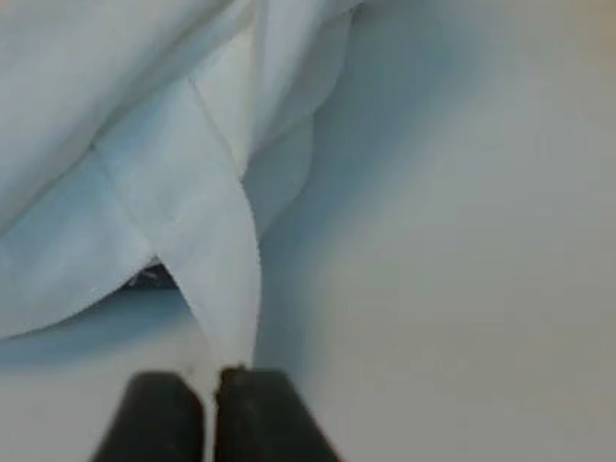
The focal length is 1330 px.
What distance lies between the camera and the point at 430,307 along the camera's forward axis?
0.303 metres

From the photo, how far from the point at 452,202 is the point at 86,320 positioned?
9.2cm

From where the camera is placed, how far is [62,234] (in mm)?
272

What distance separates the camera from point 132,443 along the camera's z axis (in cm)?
10.0

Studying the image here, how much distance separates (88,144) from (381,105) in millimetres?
107

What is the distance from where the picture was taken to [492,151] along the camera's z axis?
33.7 centimetres

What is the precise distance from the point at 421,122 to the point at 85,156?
10.7 cm

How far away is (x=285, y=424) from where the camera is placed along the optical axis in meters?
0.105

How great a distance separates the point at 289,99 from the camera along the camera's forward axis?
283 millimetres

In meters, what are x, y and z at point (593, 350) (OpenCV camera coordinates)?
(0.060, 0.025, 0.294)

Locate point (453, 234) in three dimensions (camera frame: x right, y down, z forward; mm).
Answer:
(34, 1, 318)

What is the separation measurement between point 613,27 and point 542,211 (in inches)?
2.97

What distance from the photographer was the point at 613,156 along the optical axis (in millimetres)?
336

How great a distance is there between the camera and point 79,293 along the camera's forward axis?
0.280 metres

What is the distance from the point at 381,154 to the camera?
1.109 ft

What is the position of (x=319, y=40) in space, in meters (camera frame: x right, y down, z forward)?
(0.003, -0.042, 0.293)

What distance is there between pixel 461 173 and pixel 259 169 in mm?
64
